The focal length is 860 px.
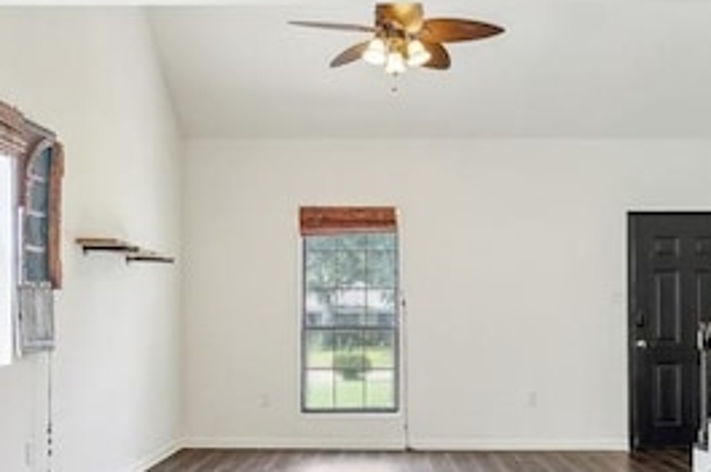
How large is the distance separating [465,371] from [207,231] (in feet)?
8.62

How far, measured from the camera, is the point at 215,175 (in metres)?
7.84

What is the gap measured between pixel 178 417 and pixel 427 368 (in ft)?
7.35

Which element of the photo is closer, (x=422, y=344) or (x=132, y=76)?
(x=132, y=76)

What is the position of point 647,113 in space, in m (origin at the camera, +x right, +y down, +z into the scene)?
(2.53, -1.03, 7.42)

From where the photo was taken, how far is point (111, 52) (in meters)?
5.87

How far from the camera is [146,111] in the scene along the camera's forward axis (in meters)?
6.69

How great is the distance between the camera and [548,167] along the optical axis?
25.3 feet

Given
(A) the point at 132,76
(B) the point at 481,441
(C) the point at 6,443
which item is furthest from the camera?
(B) the point at 481,441

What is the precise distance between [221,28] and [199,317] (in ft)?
8.28

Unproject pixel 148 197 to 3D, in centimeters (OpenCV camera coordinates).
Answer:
(-158, -28, 669)

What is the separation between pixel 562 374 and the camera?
7.46m

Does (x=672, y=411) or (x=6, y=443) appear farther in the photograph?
(x=672, y=411)

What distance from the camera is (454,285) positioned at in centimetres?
762

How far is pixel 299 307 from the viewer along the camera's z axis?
7664 mm

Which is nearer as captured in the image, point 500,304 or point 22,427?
point 22,427

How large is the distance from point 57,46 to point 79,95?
38 centimetres

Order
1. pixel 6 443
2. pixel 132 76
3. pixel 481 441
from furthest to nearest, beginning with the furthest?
pixel 481 441 → pixel 132 76 → pixel 6 443

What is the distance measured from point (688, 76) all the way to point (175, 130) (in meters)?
4.33

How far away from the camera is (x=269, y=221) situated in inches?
306

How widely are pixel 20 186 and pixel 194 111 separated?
3.31 m

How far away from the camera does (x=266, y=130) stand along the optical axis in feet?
25.4

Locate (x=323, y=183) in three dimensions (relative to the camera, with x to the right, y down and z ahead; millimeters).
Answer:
(-279, -449, 7786)
